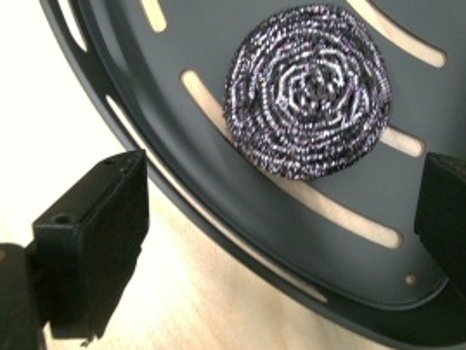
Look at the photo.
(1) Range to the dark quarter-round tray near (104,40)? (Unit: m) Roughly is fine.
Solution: Approximately 0.17 m
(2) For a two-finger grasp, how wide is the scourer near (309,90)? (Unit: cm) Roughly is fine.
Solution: Approximately 6 cm
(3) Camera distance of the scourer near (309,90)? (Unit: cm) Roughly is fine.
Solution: Approximately 13 cm
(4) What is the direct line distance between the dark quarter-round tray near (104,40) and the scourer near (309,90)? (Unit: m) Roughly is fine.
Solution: Approximately 0.10 m
